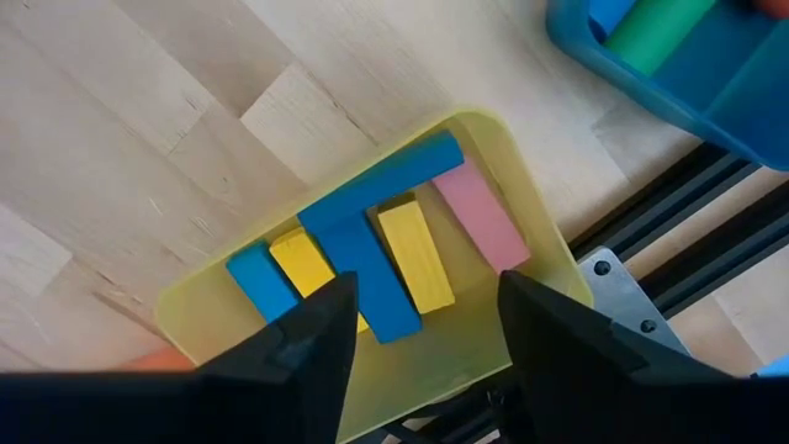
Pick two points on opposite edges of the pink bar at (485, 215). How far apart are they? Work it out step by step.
True size ~ 2.5 cm
Edge pixels: (464, 230), (501, 205)
Size in pixels = sqrt((501 - 464)**2 + (230 - 205)**2) = 45 px
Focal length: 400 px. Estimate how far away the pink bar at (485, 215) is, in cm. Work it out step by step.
Depth = focal length * true size / size in pixels = 400 * 2.5 / 45 = 22.2 cm
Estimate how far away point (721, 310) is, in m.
0.269
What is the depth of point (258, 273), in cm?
24.0
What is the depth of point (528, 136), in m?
0.226
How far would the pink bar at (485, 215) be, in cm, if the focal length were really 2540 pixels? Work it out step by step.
Depth = focal length * true size / size in pixels = 2540 * 2.5 / 45 = 141.1 cm
